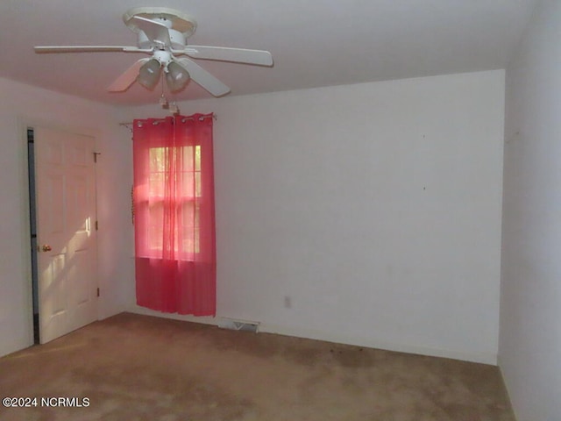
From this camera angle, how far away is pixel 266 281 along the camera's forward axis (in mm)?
3887

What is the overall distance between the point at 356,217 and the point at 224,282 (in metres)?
1.57

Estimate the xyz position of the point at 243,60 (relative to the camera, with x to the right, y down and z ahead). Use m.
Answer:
(-0.19, -0.77, 1.94)

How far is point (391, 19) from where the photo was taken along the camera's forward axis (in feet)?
7.07

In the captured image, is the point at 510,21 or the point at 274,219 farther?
the point at 274,219

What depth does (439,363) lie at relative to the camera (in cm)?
316

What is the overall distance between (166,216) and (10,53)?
1.93 metres

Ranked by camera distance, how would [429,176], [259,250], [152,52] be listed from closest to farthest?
[152,52]
[429,176]
[259,250]

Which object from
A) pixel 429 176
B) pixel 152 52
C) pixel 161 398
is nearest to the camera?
pixel 152 52

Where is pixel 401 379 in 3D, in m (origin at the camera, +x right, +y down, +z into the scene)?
(0.92, 1.29, 2.91)

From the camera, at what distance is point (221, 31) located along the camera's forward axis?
2.29 metres

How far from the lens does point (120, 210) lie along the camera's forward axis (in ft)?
14.7

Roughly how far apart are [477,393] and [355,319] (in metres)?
1.15

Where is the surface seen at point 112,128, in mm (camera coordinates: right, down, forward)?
(-1937, -946, 4387)

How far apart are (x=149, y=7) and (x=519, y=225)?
2502mm

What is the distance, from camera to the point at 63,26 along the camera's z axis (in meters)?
2.21

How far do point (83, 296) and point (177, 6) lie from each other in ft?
10.6

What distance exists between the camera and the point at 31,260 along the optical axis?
11.5 ft

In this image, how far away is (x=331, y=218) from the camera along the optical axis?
3613mm

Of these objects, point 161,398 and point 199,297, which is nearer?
point 161,398

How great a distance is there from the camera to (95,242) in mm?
4168

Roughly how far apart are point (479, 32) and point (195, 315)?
351 centimetres

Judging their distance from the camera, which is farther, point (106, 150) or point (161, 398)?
point (106, 150)
